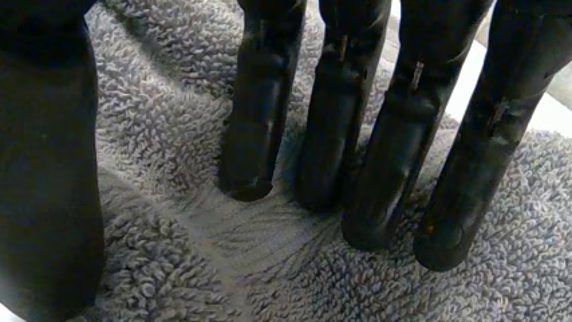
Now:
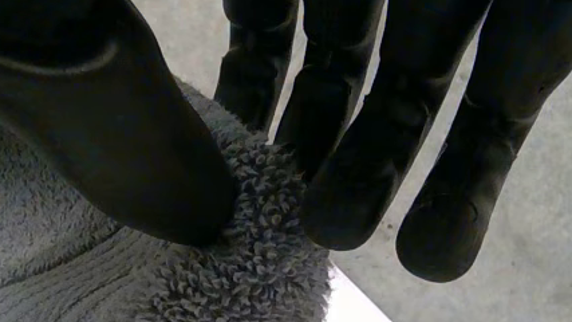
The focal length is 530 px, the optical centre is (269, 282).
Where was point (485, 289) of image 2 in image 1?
out of view
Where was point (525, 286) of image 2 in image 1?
out of view
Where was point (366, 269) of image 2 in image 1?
out of view
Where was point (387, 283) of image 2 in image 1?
out of view
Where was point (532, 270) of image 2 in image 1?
out of view
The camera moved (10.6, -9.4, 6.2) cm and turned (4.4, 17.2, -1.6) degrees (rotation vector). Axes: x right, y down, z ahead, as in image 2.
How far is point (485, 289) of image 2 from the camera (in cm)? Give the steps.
In image 1: out of view, so can't triangulate
Estimated depth ≈ 56.3 cm
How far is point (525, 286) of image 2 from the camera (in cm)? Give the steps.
In image 1: out of view, so can't triangulate
Estimated depth ≈ 54.6 cm
